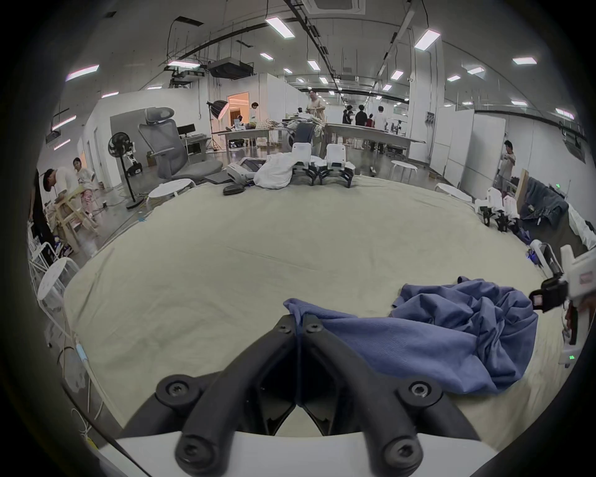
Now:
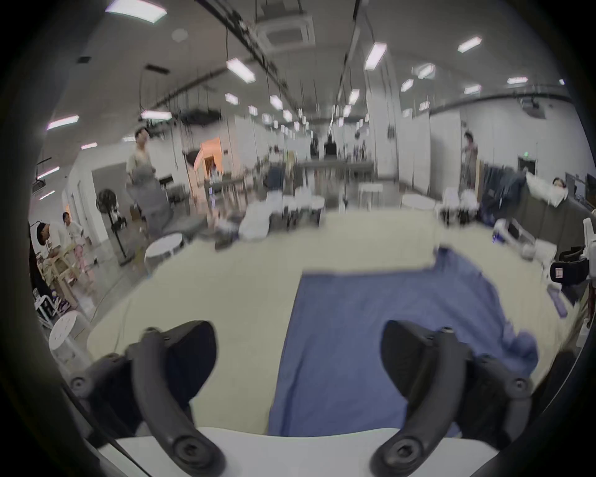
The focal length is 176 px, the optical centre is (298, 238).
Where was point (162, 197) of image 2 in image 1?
[178, 142]
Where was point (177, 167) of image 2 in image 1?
[200, 117]
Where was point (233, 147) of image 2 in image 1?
[262, 103]
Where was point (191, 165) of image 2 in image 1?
[215, 115]
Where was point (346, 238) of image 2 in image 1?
[381, 207]
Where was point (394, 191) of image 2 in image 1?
[424, 176]
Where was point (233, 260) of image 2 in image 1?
[241, 207]
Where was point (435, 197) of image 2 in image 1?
[467, 193]
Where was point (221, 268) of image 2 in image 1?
[224, 215]
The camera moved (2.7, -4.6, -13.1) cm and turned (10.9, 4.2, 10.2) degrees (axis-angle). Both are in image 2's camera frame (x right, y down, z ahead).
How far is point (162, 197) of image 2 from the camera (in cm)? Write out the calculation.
Match in image 1: (178, 142)
Lens distortion: too large to triangulate
Estimated depth ≈ 152.7 cm
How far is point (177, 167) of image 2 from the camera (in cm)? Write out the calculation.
Match in image 1: (200, 117)
Lens distortion: too large to triangulate
Estimated depth ≈ 572.2 cm
